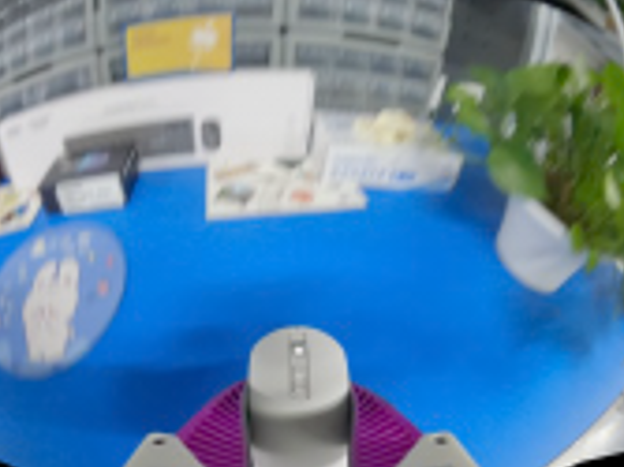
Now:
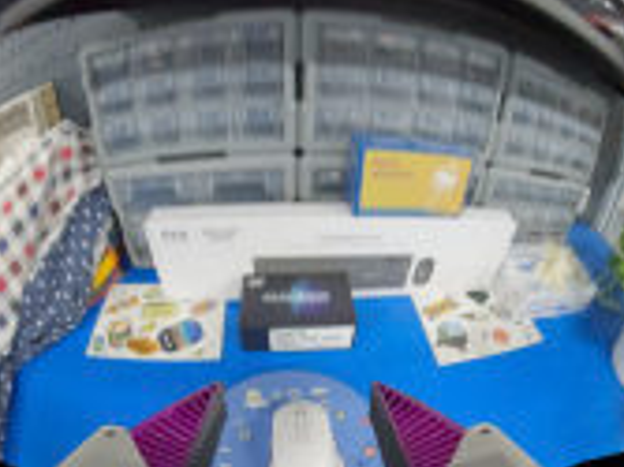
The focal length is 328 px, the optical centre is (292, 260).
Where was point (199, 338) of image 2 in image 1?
[24, 213]
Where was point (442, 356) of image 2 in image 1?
[215, 210]
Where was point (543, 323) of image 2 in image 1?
[376, 191]
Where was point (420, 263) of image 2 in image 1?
[204, 125]
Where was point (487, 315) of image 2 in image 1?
[291, 178]
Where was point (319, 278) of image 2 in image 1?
[110, 148]
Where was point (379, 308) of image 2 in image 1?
[170, 175]
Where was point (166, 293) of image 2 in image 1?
[15, 186]
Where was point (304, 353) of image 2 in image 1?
[88, 212]
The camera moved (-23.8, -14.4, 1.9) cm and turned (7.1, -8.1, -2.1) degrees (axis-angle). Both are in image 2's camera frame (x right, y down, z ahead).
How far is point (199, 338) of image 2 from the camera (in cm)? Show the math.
Match in image 1: (24, 213)
Lens distortion: too large to triangulate
Depth by eye: about 42.5 cm
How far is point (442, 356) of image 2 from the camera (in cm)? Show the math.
Match in image 1: (215, 210)
Lens distortion: too large to triangulate
Depth by eye: about 39.2 cm
